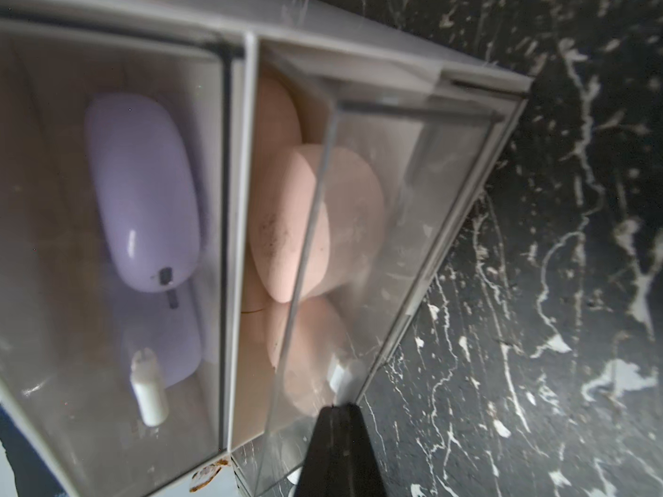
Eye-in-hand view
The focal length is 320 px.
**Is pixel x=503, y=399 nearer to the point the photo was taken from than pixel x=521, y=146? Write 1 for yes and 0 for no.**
0

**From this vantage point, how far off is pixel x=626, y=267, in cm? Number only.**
9.2

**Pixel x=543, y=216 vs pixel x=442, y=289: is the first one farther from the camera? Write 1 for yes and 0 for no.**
0

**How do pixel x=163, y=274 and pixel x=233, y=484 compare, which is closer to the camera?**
pixel x=163, y=274

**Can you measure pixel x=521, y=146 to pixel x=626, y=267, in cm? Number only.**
4.8

